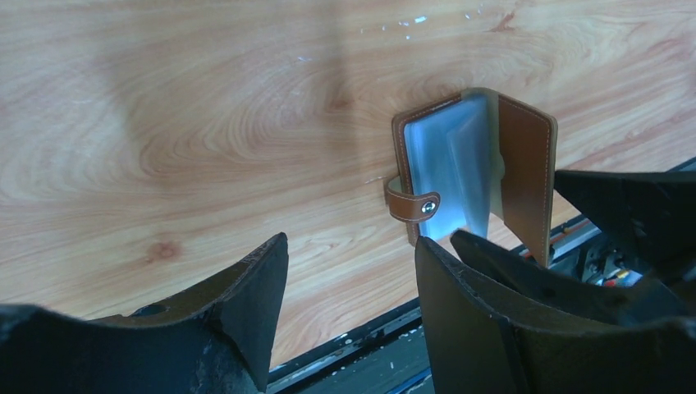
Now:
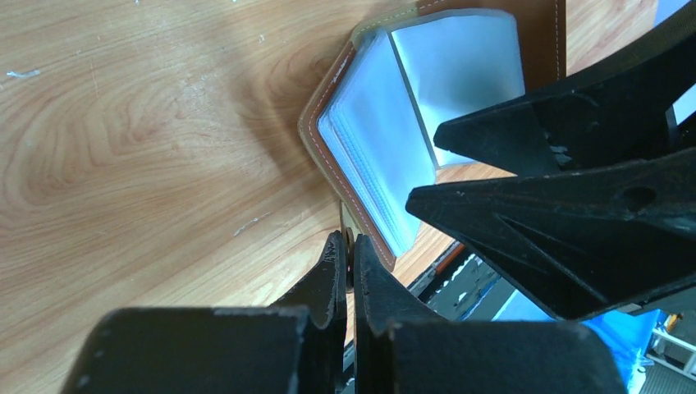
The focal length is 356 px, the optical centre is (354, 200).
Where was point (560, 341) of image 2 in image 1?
on the gripper
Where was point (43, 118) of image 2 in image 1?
[302, 82]
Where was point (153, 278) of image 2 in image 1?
[316, 193]
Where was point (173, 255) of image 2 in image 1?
[330, 183]
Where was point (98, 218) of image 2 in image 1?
[304, 145]
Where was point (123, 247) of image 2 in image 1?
[309, 167]
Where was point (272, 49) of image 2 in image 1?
[419, 70]
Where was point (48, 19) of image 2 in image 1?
[322, 34]
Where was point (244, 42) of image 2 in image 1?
[406, 63]
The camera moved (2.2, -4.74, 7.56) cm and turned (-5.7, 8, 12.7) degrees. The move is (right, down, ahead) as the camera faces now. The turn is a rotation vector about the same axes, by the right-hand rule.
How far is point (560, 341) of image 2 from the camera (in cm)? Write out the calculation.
Match in image 1: it moves with the camera, so can't triangulate
Depth by eye ≈ 3.2 cm
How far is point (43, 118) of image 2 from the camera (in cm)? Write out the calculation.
Match in image 1: (302, 82)
Lens distortion: small
Corrected for the turn = (302, 82) rotated by (5.7, -8, -12.7) degrees = (216, 58)
Parallax in x = 216 − 43 = 173 px
Pixels from centre = 216 − 354 = -138 px
Depth = (focal length × move right − pixels from centre × move ahead) / parallax = (356 × 2.2 − (-138) × 7.56) / 173 = (783.2 − (-1043.28)) / 173 = 1826.48 / 173 = 10.6 cm
